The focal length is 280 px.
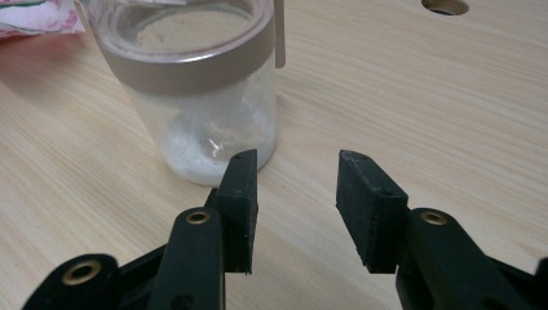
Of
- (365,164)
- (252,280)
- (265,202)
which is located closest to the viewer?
(365,164)

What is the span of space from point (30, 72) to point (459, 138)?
36.3 centimetres

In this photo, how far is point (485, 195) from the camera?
0.170m

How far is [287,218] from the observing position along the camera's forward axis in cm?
16.4

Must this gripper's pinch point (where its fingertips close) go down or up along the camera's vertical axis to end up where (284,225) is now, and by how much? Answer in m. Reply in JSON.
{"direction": "down", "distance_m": 0.034}

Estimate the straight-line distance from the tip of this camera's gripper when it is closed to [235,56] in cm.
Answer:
5.4

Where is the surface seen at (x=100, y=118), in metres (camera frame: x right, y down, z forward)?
(-0.135, -0.028, 0.217)

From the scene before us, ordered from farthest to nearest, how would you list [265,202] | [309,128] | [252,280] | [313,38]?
1. [313,38]
2. [309,128]
3. [265,202]
4. [252,280]

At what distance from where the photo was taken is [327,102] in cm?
22.1

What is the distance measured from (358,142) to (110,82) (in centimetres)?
21.4

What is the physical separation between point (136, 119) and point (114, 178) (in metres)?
0.054

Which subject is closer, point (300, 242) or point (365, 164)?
point (365, 164)

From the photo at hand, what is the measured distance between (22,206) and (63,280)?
0.537 feet

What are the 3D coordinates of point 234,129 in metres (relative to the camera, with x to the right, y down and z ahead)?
(-0.020, -0.013, 0.148)

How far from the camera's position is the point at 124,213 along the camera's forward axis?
0.168 metres

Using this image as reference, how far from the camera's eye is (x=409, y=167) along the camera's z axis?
0.184 m

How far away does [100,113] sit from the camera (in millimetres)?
220

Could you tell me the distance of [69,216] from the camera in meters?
0.167

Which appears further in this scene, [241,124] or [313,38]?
[313,38]

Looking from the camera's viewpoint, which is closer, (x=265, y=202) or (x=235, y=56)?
(x=235, y=56)

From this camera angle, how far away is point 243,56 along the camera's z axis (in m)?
0.120

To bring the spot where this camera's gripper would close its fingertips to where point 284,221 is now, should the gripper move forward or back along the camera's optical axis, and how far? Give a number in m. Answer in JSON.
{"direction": "forward", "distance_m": 0.050}

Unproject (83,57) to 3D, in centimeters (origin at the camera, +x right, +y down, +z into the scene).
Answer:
(-18.2, -9.3, 26.7)

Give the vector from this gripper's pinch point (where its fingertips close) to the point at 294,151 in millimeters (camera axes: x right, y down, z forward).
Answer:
(5, -8, 81)

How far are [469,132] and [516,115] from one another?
45 millimetres

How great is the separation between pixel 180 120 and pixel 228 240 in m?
0.080

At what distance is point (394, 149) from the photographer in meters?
0.193
